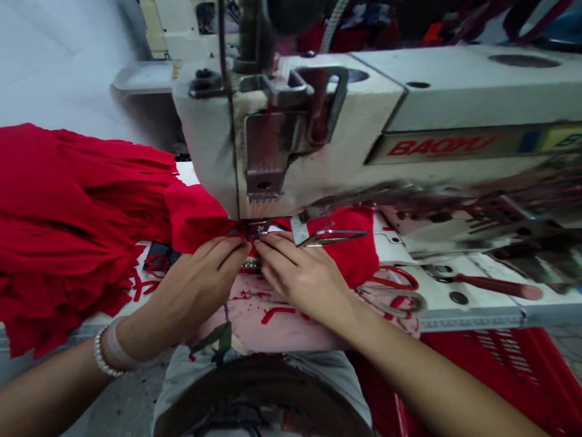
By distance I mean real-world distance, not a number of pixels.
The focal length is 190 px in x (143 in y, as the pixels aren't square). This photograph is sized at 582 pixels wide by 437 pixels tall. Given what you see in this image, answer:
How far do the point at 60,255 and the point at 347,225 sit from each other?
0.382m

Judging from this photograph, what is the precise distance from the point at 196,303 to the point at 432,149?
8.29 inches

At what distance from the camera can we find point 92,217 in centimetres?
22.9

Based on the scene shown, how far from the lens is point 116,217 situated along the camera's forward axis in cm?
25.7

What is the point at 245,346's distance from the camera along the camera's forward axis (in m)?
0.253

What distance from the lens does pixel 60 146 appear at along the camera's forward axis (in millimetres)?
198

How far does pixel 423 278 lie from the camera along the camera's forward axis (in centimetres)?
39.4

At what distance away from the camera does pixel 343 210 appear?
11.91 inches

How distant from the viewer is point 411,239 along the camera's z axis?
307mm

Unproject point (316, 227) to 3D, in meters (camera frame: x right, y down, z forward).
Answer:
(0.031, 0.016, 0.272)

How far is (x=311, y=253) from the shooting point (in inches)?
8.61

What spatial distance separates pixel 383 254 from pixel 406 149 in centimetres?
21.4

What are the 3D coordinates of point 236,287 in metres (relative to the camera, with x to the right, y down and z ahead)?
(-0.085, 0.147, 0.288)

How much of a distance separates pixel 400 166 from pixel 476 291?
41.7 cm

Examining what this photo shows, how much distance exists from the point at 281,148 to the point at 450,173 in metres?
0.101

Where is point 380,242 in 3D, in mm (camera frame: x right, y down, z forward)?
(114, 43, 296)

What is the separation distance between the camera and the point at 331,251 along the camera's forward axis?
10.19 inches
